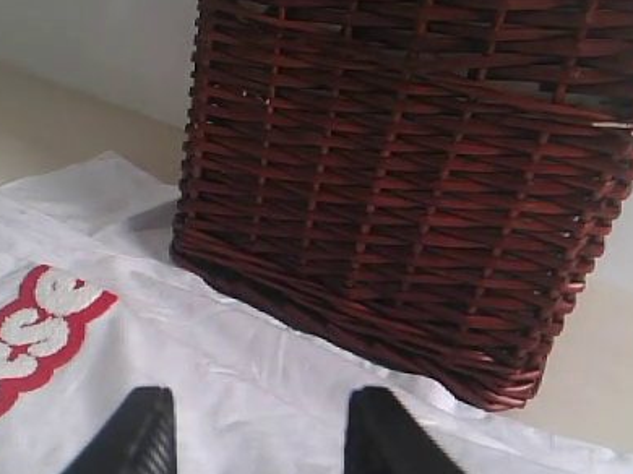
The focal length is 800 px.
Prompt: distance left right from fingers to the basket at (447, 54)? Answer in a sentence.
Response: Relative to the jaws, the side-to-side position of the basket at (447, 54) is 10.5 cm right.

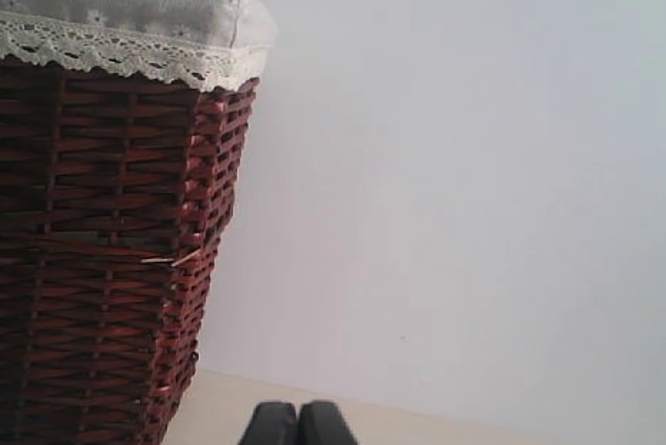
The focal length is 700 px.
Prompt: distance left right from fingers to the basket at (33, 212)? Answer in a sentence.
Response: Relative to the jaws, the side-to-side position of the basket at (33, 212) is 15.7 cm left.

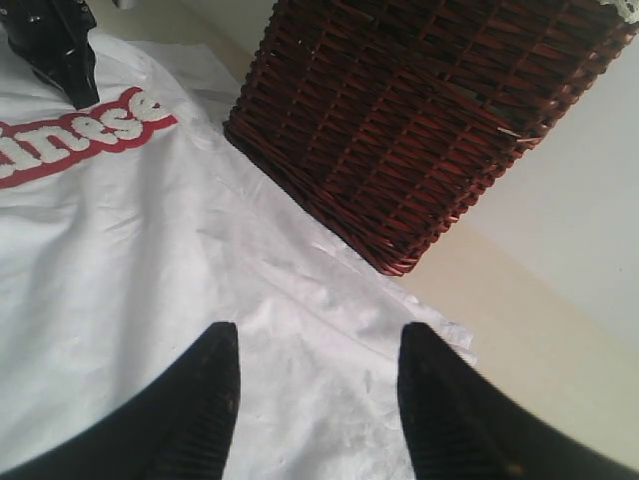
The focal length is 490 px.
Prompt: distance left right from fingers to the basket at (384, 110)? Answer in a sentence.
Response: Relative to the jaws, the side-to-side position of the basket at (384, 110) is 6.8 cm right.

